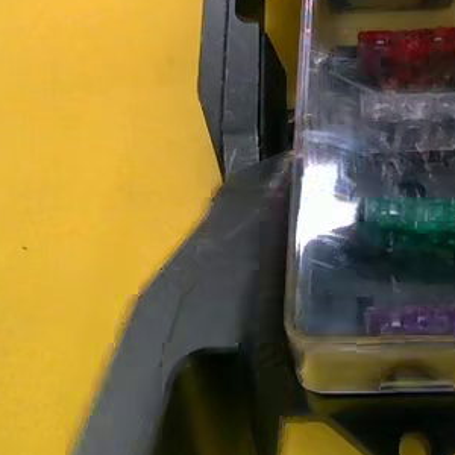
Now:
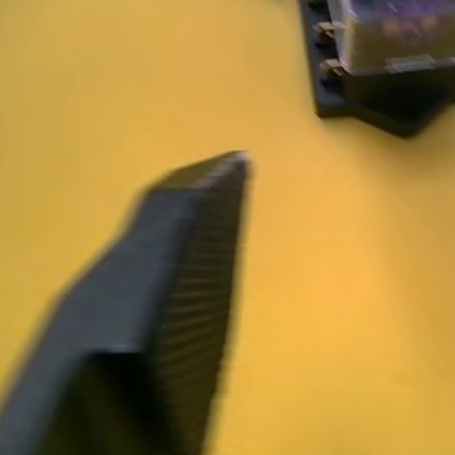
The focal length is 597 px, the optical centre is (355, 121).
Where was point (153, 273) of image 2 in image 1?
on the gripper
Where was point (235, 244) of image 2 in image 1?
on the gripper
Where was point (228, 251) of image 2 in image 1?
on the gripper
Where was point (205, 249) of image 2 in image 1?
on the gripper
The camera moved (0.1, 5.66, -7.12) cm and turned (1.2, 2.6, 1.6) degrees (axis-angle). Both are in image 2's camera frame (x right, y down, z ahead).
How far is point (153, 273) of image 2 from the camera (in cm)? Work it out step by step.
Same point in image 1: it moves with the camera, so can't triangulate
Depth ≈ 6.4 cm
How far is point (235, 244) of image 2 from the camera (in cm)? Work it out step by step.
Same point in image 1: it moves with the camera, so can't triangulate
Depth ≈ 9.2 cm
